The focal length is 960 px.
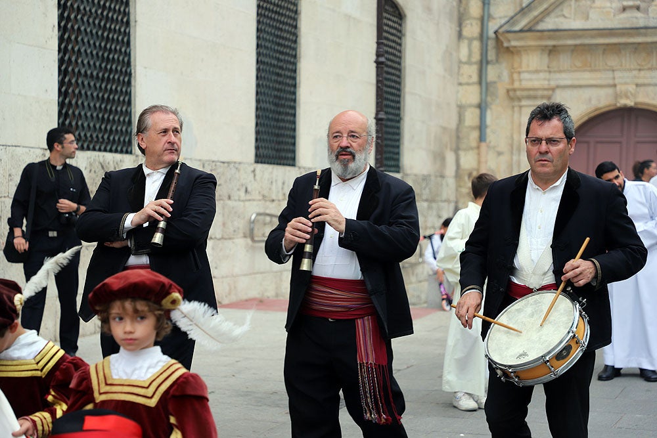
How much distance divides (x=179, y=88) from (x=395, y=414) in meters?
7.55

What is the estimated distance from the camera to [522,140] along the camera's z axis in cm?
1908

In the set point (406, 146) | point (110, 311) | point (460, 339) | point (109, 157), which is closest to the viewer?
point (110, 311)

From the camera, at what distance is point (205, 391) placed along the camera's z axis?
10.2 ft

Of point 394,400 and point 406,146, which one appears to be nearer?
point 394,400

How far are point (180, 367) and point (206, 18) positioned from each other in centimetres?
912

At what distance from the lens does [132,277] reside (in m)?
3.03

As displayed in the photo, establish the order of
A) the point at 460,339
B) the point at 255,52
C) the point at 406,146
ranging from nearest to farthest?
the point at 460,339 → the point at 255,52 → the point at 406,146

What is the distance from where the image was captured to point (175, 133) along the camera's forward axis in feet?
15.3

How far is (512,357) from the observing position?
3.91 metres

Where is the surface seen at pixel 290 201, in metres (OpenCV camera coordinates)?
(-0.19, -0.09, 4.65)

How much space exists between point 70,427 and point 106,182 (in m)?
2.09

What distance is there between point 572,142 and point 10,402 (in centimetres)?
255

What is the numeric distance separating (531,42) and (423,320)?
8.79 metres

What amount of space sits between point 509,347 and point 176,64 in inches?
310

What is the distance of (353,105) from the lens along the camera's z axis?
15.3 metres

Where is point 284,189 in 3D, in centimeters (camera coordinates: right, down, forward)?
(-62, -41, 1349)

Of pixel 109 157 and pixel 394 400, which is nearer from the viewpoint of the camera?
pixel 394 400

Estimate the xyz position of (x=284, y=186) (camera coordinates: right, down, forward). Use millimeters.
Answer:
(-621, -460, 13469)

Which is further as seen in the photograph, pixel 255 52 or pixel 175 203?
pixel 255 52

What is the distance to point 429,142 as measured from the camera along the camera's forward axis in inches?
730

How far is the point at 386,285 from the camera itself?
4336 millimetres

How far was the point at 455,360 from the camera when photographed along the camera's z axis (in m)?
6.67
